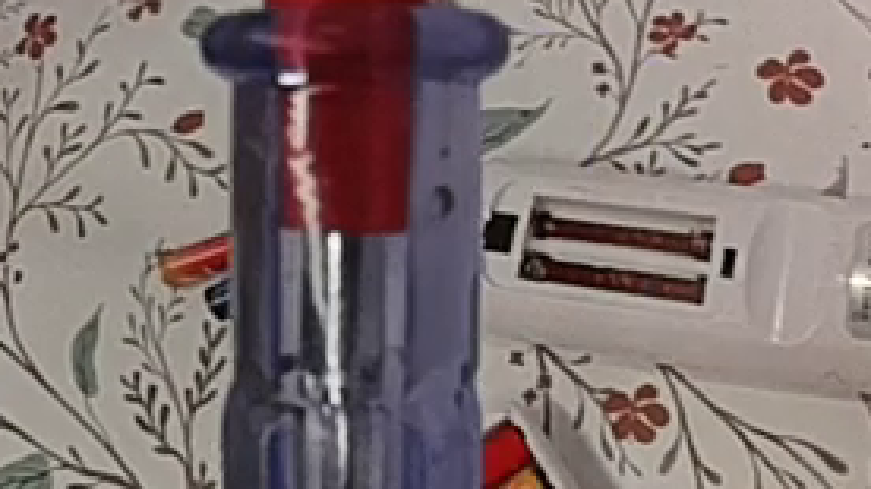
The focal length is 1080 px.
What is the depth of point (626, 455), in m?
0.244
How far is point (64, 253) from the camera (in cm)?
33.4
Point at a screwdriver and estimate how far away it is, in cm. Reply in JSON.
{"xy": [351, 421], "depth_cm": 7.5}
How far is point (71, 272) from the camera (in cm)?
33.0
